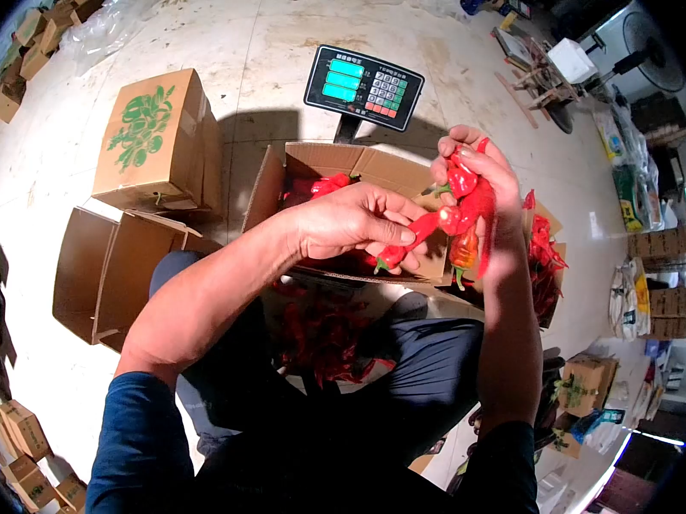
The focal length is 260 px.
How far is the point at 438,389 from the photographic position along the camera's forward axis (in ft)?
1.103

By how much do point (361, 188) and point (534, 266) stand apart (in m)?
0.611

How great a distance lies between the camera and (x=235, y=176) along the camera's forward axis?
2.439ft

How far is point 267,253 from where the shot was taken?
0.258 metres

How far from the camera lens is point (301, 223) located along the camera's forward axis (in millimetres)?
252

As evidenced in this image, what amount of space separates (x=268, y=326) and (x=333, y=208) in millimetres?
546

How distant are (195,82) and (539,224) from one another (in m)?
0.955

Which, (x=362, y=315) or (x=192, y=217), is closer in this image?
(x=192, y=217)

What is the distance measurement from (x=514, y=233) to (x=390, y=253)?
14.2 cm

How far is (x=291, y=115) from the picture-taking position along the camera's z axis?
2.570ft

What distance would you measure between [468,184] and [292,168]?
0.349m

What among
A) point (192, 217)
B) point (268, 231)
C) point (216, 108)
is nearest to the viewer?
point (268, 231)

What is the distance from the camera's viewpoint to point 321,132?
0.795 meters

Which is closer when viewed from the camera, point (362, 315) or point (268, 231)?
point (268, 231)

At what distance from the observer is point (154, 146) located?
0.369m

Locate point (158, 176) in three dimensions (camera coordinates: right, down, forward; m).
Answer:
(-0.326, -0.146, 0.369)

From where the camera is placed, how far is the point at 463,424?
0.343 meters

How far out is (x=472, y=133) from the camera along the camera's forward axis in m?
0.237

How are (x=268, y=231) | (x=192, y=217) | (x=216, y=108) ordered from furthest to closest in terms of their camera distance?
1. (x=216, y=108)
2. (x=192, y=217)
3. (x=268, y=231)

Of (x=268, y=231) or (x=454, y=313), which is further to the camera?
(x=454, y=313)

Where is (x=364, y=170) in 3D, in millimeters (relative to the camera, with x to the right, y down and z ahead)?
(42, -168, 491)

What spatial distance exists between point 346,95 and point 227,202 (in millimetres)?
467

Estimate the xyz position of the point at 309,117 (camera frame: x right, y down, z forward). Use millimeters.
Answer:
(-108, -471, 790)
